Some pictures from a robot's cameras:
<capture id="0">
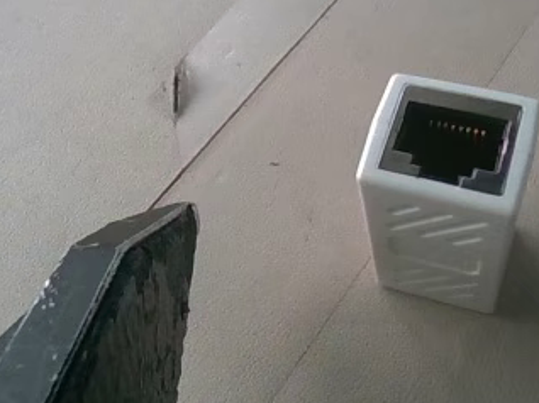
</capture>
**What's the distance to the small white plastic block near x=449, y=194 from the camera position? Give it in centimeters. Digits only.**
8.9

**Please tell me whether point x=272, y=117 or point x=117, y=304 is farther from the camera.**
point x=272, y=117

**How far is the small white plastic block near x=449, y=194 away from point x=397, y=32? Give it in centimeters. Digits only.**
7.1

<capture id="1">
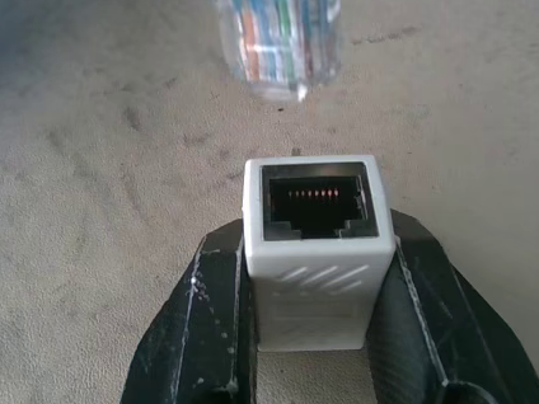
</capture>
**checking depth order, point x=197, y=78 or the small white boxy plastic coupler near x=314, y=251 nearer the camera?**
small white boxy plastic coupler near x=314, y=251

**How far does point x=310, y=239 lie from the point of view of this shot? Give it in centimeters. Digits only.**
7.4

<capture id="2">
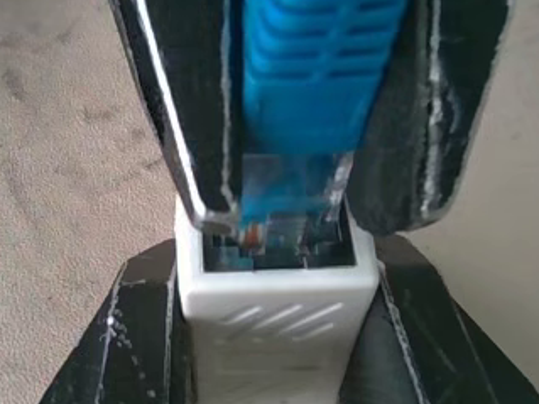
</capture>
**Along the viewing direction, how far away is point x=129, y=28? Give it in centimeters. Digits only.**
6.0

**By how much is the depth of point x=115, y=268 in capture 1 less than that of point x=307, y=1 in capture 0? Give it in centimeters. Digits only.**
5.7

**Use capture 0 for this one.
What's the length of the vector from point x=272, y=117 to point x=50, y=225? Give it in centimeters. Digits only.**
5.0

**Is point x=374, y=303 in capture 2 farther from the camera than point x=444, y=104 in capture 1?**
No.

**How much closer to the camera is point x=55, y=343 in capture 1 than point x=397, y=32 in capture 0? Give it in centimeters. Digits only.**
5.4

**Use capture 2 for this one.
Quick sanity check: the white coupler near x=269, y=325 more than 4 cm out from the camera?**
Yes.

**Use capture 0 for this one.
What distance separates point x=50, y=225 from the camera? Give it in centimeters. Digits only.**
14.0

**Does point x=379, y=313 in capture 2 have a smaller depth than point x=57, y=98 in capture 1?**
Yes.

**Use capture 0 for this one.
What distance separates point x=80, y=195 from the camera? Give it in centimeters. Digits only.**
14.2

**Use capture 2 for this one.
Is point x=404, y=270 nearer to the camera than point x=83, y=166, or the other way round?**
point x=404, y=270

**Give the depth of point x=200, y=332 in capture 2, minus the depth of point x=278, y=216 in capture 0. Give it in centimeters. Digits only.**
-4.6

